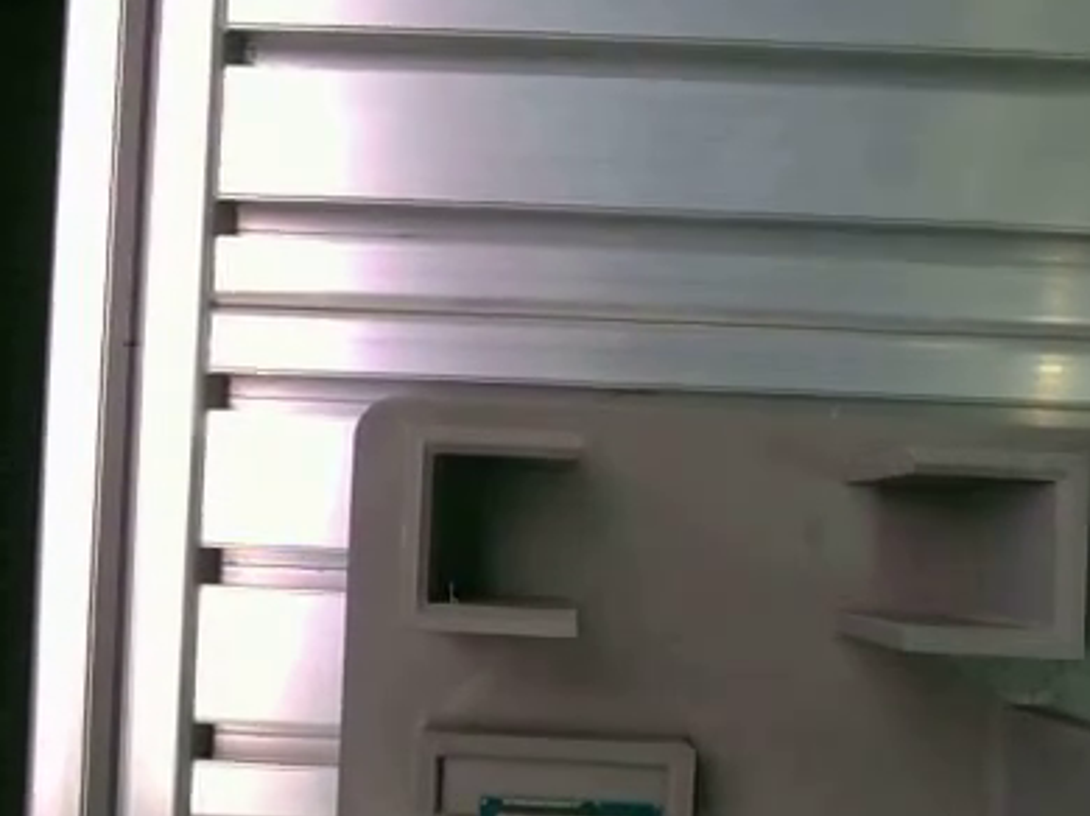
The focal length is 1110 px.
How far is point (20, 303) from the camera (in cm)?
114.3
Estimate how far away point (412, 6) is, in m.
0.255
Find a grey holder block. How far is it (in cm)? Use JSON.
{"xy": [976, 529], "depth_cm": 23.2}
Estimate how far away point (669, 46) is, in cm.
25.4
